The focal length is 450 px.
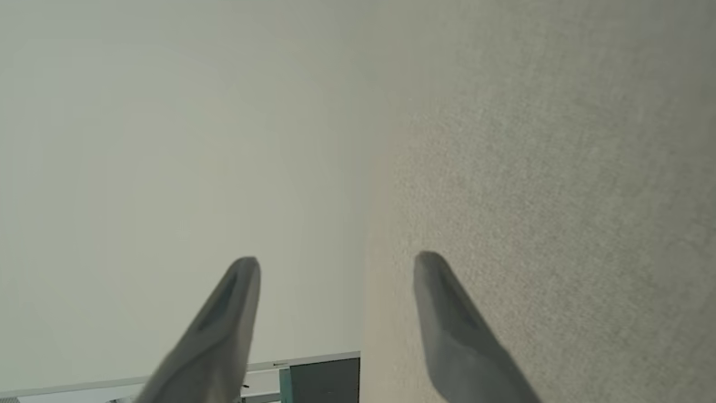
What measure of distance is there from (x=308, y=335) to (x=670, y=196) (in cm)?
88.9

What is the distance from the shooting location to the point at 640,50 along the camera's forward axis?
0.11m

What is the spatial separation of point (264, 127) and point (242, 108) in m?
0.05

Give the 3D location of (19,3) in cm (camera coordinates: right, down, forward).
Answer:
(-46.8, -27.5, 57.6)

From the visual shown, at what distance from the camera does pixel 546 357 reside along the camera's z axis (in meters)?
0.17

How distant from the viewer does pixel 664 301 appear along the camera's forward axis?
11.9 cm

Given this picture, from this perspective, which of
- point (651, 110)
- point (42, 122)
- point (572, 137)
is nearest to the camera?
point (651, 110)

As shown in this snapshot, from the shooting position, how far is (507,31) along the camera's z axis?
16.8 centimetres

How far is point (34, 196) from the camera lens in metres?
0.71

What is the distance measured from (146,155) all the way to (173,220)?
12.7cm

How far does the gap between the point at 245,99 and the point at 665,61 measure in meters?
0.65

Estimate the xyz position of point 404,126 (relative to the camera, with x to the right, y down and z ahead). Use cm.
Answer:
(3.1, -5.0, 30.3)

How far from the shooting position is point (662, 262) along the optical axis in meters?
0.12

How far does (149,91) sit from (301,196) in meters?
0.30

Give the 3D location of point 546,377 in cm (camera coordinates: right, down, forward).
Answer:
(6.9, 6.5, 17.1)

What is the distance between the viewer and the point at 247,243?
2.668 ft

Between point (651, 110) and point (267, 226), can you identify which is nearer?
point (651, 110)

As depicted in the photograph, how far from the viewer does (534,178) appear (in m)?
0.16

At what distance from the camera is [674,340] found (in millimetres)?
119

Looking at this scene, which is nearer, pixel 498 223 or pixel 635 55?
pixel 635 55

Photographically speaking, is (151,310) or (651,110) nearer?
(651,110)

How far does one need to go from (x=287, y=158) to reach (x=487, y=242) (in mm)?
582

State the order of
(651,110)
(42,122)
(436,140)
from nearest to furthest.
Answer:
(651,110) → (436,140) → (42,122)
